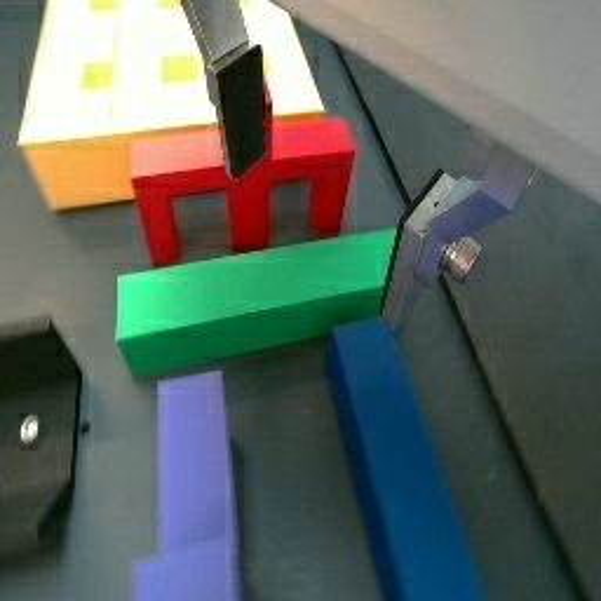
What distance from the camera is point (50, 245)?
0.286 metres

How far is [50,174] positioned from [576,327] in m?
0.376

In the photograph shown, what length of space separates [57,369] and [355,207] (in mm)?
248

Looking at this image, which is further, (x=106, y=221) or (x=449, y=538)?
(x=106, y=221)

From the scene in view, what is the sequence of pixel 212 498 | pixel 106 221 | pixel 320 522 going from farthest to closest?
pixel 106 221, pixel 320 522, pixel 212 498

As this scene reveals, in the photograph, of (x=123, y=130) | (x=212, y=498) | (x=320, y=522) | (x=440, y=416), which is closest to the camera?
(x=212, y=498)

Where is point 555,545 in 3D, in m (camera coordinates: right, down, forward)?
(0.157, 0.111, 0.219)

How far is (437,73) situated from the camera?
6.6 centimetres

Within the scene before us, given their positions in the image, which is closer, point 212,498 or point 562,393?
point 212,498

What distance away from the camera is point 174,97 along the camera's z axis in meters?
0.296

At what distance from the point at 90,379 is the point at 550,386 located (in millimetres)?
298

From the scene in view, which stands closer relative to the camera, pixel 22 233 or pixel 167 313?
pixel 167 313

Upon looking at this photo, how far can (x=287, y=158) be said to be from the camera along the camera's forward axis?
25.4cm

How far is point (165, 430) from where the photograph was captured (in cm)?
16.3

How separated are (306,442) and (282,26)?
0.983 feet

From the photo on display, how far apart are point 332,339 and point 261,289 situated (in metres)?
0.051

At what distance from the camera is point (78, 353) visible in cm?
24.8

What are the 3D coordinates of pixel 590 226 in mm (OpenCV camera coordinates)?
(190, -35, 232)

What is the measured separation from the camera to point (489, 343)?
0.261 metres

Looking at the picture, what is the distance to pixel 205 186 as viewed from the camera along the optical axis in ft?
0.823

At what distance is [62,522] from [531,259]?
31.9 centimetres

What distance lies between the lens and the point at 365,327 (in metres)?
0.233

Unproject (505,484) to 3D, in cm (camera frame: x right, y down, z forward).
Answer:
(13.6, 8.9, 23.3)
